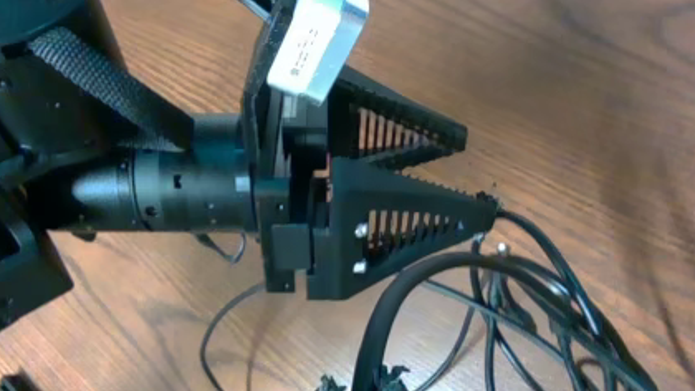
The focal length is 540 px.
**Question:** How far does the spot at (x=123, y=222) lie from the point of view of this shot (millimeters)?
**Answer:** 236

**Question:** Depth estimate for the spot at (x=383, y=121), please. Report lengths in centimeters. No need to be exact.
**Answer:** 30

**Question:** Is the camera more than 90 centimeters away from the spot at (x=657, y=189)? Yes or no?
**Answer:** no

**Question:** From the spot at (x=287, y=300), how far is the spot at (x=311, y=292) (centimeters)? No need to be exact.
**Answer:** 30

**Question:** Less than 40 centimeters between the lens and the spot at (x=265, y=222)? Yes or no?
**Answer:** yes

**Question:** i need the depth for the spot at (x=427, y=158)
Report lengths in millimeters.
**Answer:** 297

